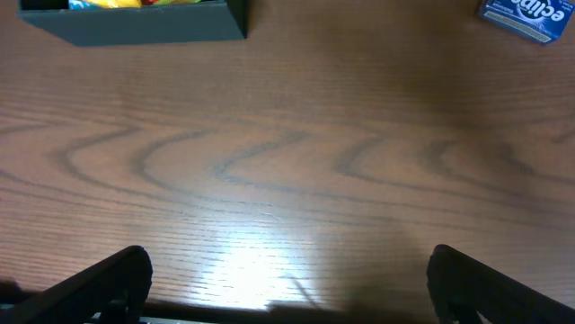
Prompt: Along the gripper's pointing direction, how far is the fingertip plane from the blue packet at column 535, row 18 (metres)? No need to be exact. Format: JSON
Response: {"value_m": 0.25}

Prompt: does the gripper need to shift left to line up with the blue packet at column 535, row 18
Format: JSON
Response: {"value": false}

